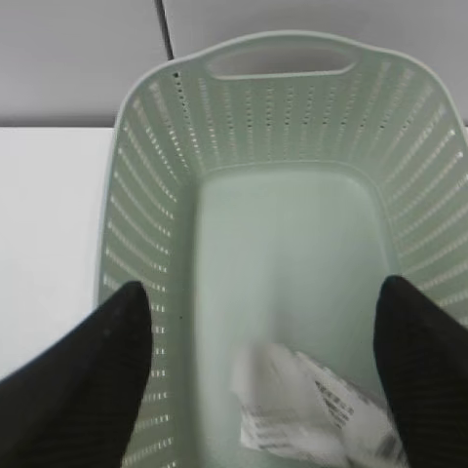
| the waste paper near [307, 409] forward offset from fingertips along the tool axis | 7.9 centimeters |
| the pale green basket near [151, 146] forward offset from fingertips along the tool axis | 11.9 centimeters |
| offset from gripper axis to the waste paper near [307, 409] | 2.2 centimeters right, then 11.5 centimeters down |
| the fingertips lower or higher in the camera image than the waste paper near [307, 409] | higher |
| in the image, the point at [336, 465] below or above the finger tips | below |
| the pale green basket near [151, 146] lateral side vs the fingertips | left |
